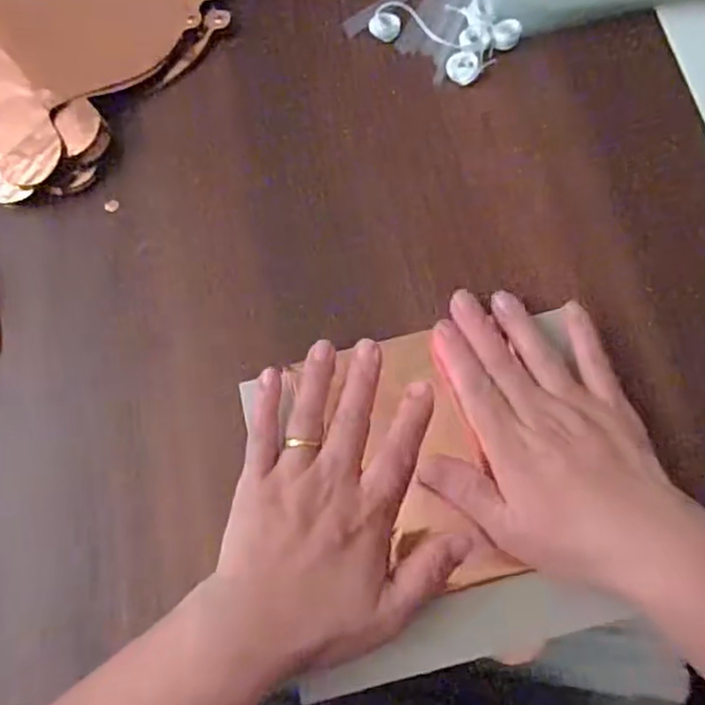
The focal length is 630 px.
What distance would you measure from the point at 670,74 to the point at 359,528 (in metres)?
0.356

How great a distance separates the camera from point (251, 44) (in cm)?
41.8

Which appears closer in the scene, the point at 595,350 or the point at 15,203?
the point at 595,350

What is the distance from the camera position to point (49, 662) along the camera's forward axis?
31.0 cm

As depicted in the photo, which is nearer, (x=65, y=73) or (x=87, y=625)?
(x=87, y=625)

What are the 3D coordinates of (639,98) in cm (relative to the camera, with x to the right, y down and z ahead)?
(18.5, -16.4, 40.9)

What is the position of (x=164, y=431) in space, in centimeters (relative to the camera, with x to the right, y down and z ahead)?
(-10.4, 4.4, 35.0)

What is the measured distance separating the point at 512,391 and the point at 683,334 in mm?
115

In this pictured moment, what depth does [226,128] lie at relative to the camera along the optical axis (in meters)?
0.404

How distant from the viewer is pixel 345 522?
301 mm

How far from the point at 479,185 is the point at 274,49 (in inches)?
6.44

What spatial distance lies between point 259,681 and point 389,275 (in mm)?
224

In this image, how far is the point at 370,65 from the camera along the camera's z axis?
416 millimetres

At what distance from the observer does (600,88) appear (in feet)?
1.353

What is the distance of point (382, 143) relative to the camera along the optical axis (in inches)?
15.90

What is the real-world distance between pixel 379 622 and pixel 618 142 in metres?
0.321

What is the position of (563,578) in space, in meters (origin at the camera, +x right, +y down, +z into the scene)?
(0.100, 0.107, 0.299)

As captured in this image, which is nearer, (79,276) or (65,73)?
(79,276)

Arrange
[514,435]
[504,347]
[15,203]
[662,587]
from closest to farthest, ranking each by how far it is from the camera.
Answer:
[662,587], [514,435], [504,347], [15,203]

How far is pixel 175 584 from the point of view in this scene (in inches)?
12.57

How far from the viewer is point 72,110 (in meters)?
0.387

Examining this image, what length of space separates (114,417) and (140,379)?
0.025 metres

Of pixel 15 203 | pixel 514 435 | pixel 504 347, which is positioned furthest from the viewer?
pixel 15 203
